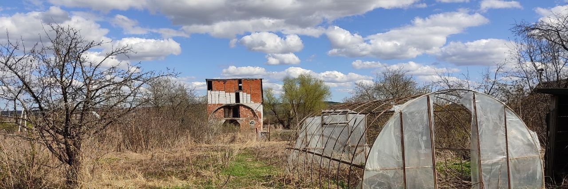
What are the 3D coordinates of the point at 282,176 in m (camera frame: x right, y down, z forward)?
(-0.04, 2.18, 10.12)

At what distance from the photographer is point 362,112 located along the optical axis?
47.9ft

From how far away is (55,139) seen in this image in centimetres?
721

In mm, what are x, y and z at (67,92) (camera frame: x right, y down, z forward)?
(-4152, -30, 7320)

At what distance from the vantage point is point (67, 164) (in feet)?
25.9

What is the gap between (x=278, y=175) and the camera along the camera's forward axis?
1048cm

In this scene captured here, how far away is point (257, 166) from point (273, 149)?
3168 millimetres

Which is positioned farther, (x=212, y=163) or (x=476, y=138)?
(x=212, y=163)

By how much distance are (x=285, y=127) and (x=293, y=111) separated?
220 cm

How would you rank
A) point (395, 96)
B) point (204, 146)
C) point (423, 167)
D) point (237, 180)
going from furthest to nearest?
1. point (395, 96)
2. point (204, 146)
3. point (237, 180)
4. point (423, 167)

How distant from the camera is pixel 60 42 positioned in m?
7.25

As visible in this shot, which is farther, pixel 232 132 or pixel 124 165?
pixel 232 132

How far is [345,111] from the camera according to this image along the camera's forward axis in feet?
41.3

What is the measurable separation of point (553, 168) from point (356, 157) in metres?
5.24

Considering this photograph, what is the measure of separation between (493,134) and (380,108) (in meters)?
7.56

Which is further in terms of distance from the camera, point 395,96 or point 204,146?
point 395,96

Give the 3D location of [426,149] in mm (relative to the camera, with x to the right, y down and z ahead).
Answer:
(2627, 1012, 7059)

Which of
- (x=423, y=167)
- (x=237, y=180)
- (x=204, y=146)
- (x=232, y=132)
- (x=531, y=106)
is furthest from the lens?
(x=232, y=132)

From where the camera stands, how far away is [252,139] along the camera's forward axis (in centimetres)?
2234

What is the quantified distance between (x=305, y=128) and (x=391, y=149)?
214 inches

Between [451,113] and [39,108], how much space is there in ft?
31.6

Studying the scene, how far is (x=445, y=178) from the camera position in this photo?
938cm

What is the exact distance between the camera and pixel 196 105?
24.5 metres
